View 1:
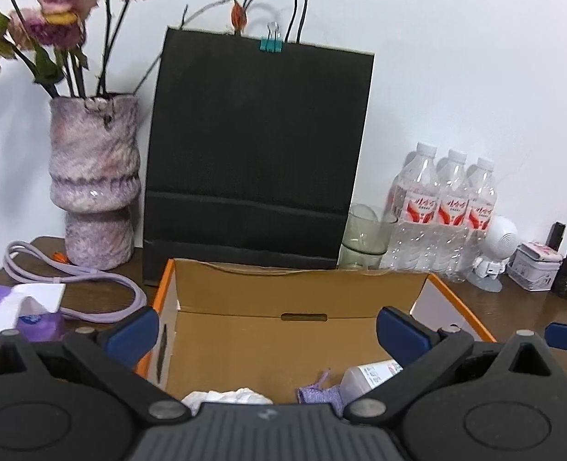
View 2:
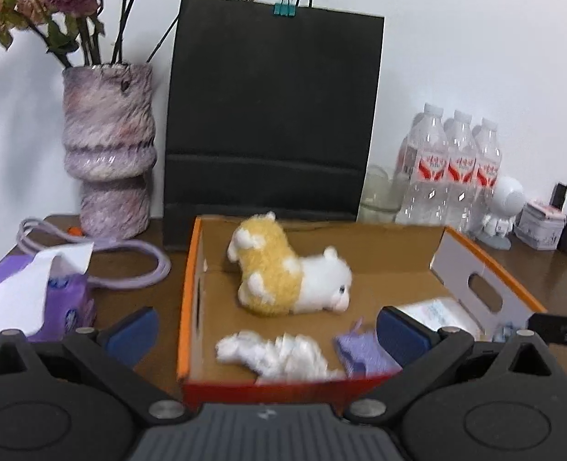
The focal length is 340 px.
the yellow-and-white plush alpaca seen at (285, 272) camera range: 32.4 cm
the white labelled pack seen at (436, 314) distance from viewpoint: 29.5 cm
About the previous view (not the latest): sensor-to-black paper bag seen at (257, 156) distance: 40.1 cm
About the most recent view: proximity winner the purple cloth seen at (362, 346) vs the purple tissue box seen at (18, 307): the purple tissue box
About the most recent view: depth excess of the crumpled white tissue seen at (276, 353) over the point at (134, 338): 12.9 cm
